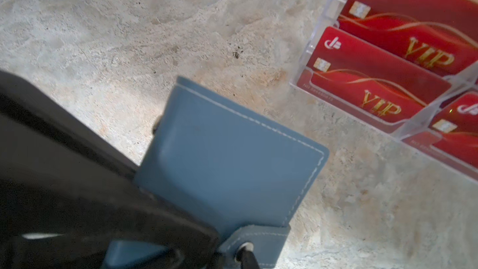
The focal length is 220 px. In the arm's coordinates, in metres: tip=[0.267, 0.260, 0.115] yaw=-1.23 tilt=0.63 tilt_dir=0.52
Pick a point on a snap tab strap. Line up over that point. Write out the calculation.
Snap tab strap: pixel (260, 244)
Spot straight below the gripper: (241, 217)
Offset right in the picture ≈ 0.016 m
Offset up in the picture ≈ 0.008 m (as if seen from straight overhead; perspective puts the point's pixel below the landing spot)
Picture right, in the arm's axes = (cos(yaw), sin(yaw)) = (cos(-1.23), sin(-1.23)) = (0.334, -0.942)
Picture up, in the arm's axes = (-sin(yaw), cos(yaw)) = (0.942, 0.334)
Move = offset right · picture right + offset up · picture up = 0.016 · (0.334, -0.942) + 0.008 · (0.942, 0.334) = (0.013, -0.012) m
Target = tip + move = (0.267, 0.260) + (0.013, -0.012) = (0.280, 0.248) m
Distance to move = √(0.013² + (-0.012)²) = 0.018 m
Lined up before moving (within 0.02 m)? 0.018 < 0.02, so yes
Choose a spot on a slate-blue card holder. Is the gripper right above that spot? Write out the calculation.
Slate-blue card holder: pixel (231, 158)
Spot straight below the gripper: (241, 217)
Offset right in the picture ≈ 0.006 m (as if seen from straight overhead; perspective puts the point's pixel left of the landing spot)
Offset up in the picture ≈ 0.040 m
Picture right, in the arm's axes = (cos(yaw), sin(yaw)) = (cos(-1.23), sin(-1.23)) = (0.334, -0.942)
Picture up, in the arm's axes = (-sin(yaw), cos(yaw)) = (0.942, 0.334)
Move = offset right · picture right + offset up · picture up = 0.006 · (0.334, -0.942) + 0.040 · (0.942, 0.334) = (0.040, 0.008) m
Target = tip + move = (0.267, 0.260) + (0.040, 0.008) = (0.307, 0.268) m
Distance to move = √(0.040² + 0.008²) = 0.041 m
Lined up (within 0.02 m)? 0.041 ≥ 0.02, so no
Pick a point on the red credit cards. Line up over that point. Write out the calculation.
Red credit cards: pixel (372, 86)
Spot straight below the gripper: (241, 217)
Offset right in the picture ≈ 0.102 m
Offset up in the picture ≈ 0.095 m
Picture right, in the arm's axes = (cos(yaw), sin(yaw)) = (cos(-1.23), sin(-1.23)) = (0.334, -0.942)
Picture up, in the arm's axes = (-sin(yaw), cos(yaw)) = (0.942, 0.334)
Move = offset right · picture right + offset up · picture up = 0.102 · (0.334, -0.942) + 0.095 · (0.942, 0.334) = (0.124, -0.064) m
Target = tip + move = (0.267, 0.260) + (0.124, -0.064) = (0.391, 0.196) m
Distance to move = √(0.124² + (-0.064)²) = 0.140 m
Lined up before moving (within 0.02 m)? 0.140 ≥ 0.02, so no
